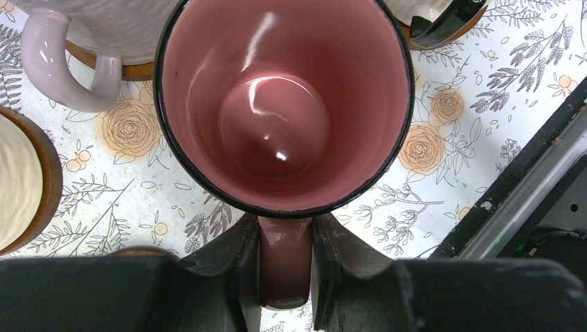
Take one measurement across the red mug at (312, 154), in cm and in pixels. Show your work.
True span ~ 7.0 cm
Edges: (175, 154), (396, 154)
Span in the image = 396 - 175 = 221 px
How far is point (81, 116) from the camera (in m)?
0.214
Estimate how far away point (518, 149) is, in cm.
24.0
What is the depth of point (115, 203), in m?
0.215
